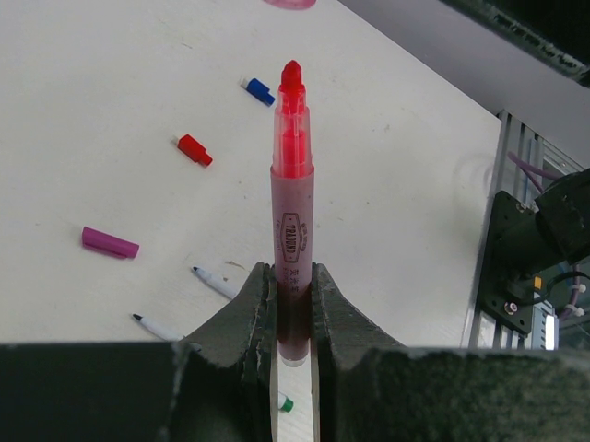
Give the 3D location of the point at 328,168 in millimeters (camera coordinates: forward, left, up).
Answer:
(443, -37, 58)

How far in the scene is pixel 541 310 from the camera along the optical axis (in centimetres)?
47.3

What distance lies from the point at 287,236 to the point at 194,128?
0.323 meters

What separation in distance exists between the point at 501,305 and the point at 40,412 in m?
0.489

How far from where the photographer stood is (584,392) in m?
0.031

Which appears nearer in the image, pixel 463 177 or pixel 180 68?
pixel 180 68

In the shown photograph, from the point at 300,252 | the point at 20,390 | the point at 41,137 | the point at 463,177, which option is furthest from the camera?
the point at 463,177

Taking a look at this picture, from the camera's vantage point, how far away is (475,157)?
571 millimetres

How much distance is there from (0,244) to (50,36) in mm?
219

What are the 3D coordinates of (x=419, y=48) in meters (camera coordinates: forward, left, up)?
(0.648, -0.204, 0.282)

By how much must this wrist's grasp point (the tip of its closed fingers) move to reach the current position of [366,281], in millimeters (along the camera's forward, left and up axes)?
(241, -69, -39)

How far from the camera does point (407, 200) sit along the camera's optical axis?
1.542 feet

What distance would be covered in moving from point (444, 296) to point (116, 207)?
33.2cm

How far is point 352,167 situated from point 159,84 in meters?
0.224

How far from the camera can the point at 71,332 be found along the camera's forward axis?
273 millimetres

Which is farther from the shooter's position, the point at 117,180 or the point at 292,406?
the point at 117,180

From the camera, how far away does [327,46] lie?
21.81 inches

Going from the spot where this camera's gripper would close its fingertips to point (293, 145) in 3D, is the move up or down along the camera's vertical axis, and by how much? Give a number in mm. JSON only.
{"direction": "up", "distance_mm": 37}

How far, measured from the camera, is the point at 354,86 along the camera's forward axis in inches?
21.08

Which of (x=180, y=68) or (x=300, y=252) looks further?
(x=180, y=68)

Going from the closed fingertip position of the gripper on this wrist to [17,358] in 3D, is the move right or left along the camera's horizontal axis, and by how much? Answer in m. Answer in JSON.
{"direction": "left", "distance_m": 0.024}

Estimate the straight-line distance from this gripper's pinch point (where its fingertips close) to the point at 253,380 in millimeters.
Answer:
87

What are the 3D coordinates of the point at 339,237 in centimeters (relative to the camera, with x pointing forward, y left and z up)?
(40.4, -4.5, -1.6)

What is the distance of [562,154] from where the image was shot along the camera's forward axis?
67.9cm

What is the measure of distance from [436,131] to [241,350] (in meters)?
0.554

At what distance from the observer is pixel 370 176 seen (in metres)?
0.463

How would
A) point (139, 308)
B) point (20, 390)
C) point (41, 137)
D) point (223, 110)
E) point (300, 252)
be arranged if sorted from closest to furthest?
point (20, 390) → point (300, 252) → point (139, 308) → point (41, 137) → point (223, 110)
